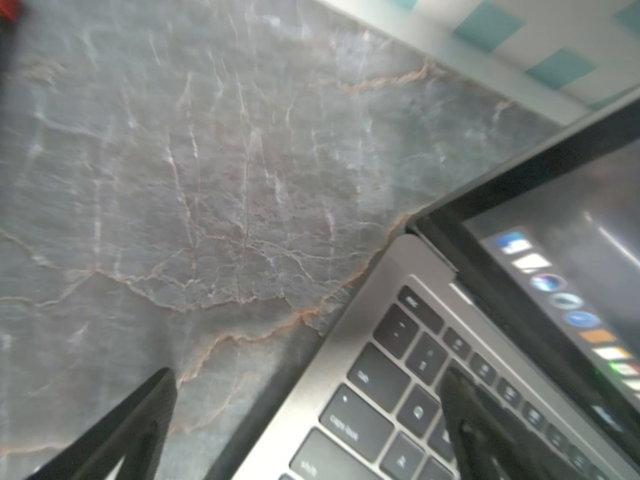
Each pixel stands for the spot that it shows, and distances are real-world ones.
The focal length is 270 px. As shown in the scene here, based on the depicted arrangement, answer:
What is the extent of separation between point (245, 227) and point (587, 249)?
0.124 meters

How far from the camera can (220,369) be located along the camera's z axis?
105mm

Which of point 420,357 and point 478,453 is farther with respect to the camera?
point 420,357

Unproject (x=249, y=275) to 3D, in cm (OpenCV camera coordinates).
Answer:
(-2.9, 1.3, 10.9)

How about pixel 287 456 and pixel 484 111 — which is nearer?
pixel 287 456

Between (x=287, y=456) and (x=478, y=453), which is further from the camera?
(x=287, y=456)

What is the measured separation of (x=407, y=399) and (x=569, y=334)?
7.7 centimetres

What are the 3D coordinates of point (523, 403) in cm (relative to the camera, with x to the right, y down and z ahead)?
(9.9, 7.5, 13.9)

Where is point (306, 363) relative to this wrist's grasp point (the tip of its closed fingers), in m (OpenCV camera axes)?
(-0.001, 0.001, 0.019)

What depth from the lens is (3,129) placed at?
3.34 inches

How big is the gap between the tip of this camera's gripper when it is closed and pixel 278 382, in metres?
0.021

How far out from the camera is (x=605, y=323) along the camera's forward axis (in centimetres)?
11.4

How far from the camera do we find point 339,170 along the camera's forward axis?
12.1 cm

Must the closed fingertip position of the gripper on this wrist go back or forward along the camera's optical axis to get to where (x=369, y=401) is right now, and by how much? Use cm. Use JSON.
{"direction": "forward", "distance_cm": 1.9}

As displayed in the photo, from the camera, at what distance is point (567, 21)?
15.3 centimetres

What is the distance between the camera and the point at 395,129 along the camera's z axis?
0.131 meters

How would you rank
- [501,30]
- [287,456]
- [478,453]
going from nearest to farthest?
[478,453] → [287,456] → [501,30]

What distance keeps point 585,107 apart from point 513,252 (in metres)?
0.174

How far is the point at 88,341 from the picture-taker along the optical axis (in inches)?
3.60

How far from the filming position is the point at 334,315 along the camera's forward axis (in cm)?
12.0

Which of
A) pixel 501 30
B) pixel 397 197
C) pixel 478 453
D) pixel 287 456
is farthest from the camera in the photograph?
pixel 501 30

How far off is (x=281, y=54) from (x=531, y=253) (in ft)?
0.417

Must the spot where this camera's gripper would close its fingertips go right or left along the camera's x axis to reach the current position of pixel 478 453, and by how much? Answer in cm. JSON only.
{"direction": "right", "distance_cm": 5.1}

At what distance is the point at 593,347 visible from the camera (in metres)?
0.125

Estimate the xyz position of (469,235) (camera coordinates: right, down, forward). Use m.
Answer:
(0.061, -0.002, 0.114)

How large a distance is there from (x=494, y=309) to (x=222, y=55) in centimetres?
16.3
